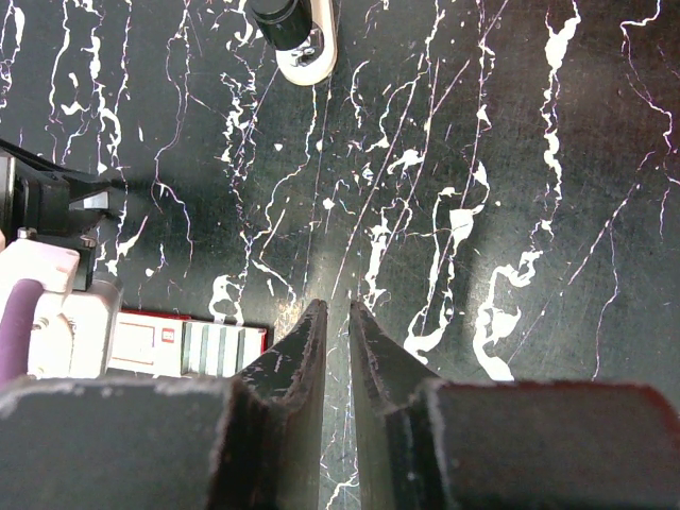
The distance from the camera to the spot at (579,130) minus the distance to the spot at (392,491) comes out to 0.166m.
The distance from the camera to the spot at (432,214) minus the distance to the spot at (58,184) comes out to 0.063m.
Looking through the camera, the spot at (474,241) is about 0.239m away.
The spot at (516,284) sits 0.235m from the camera.
